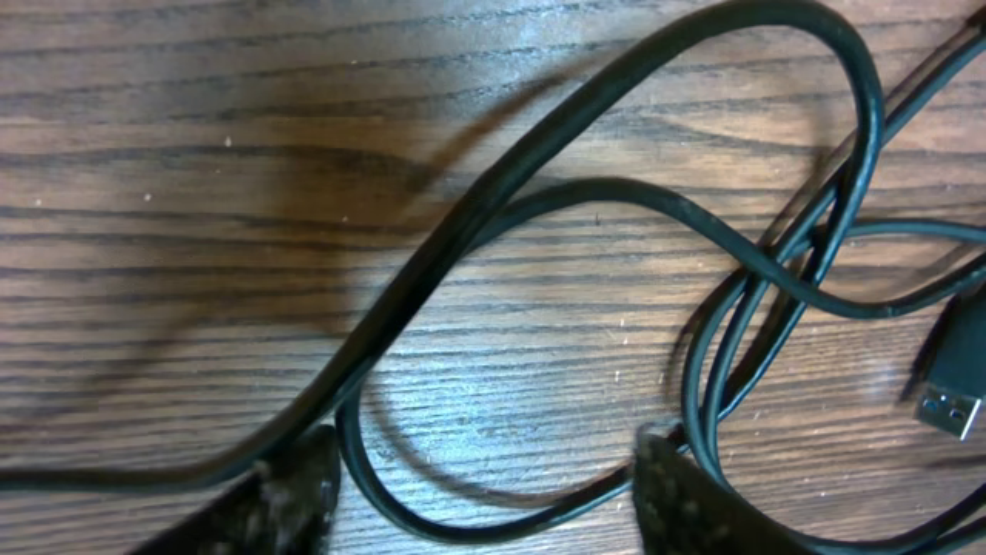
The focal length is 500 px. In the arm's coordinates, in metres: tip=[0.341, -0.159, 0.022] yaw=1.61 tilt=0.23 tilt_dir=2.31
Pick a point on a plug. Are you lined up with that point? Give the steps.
Plug: pixel (949, 401)
Where the gripper would land: (469, 377)
Gap right in the picture ≈ 0.137 m
Gap up in the picture ≈ -0.013 m
Picture right, in the arm's axes = (cos(yaw), sin(yaw)) = (cos(1.61), sin(1.61)) = (-0.039, 0.999)
Picture up, in the arm's axes = (-sin(yaw), cos(yaw)) = (-0.999, -0.039)
Move = gap right * picture right + gap up * picture up = 0.137 * (-0.039, 0.999) + (-0.013) * (-0.999, -0.039) = (0.008, 0.137) m
New position = tip + move = (0.341, -0.159) + (0.008, 0.137) = (0.349, -0.022) m
Length of the move = sqrt(0.008^2 + 0.137^2) = 0.137 m
Lined up (within 0.02 m)? 0.137 >= 0.02, so no
